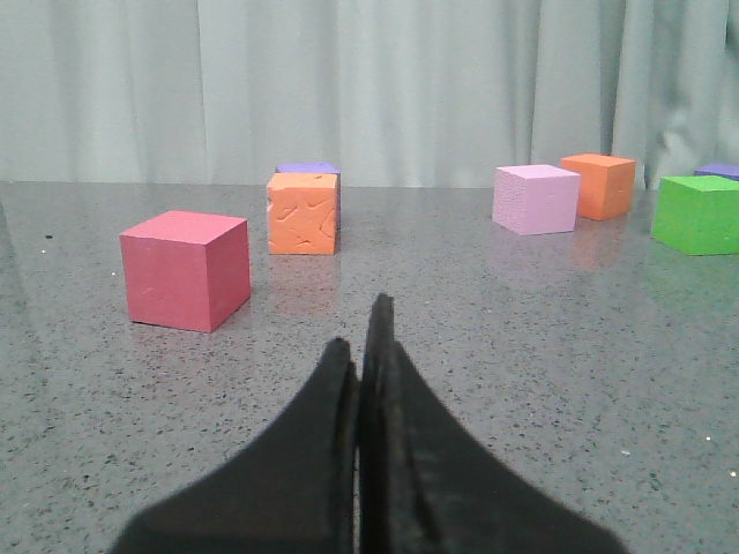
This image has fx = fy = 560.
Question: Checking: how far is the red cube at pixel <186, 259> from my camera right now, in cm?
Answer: 35.2

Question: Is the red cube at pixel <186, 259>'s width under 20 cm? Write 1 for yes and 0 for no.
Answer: 1

